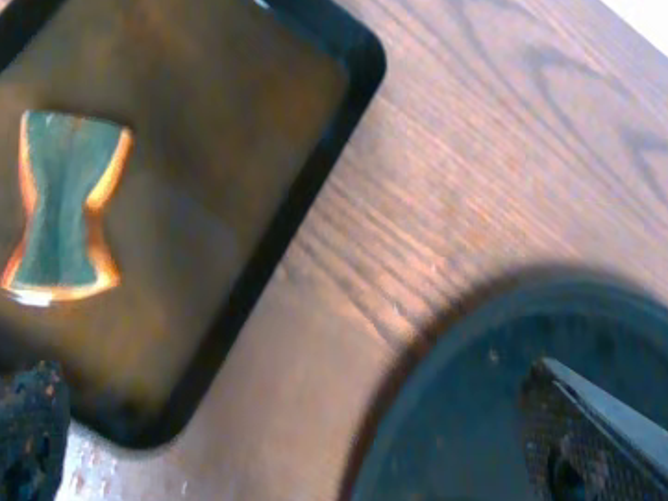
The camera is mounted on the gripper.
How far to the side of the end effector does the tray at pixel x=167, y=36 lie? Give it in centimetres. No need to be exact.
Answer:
8 cm to the left, more or less.
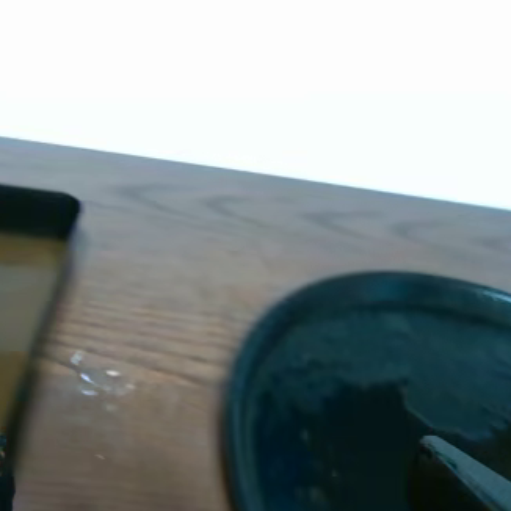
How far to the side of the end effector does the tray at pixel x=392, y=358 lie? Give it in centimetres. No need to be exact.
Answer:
13 cm to the right, more or less.
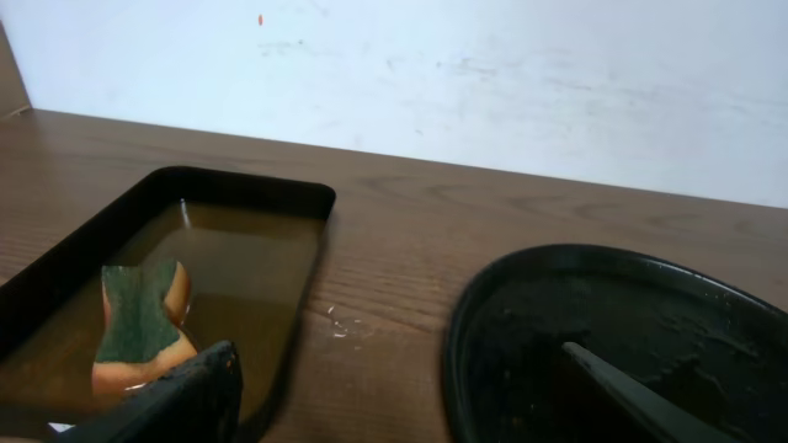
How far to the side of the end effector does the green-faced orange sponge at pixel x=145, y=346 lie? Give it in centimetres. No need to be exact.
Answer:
16 cm to the left, more or less.
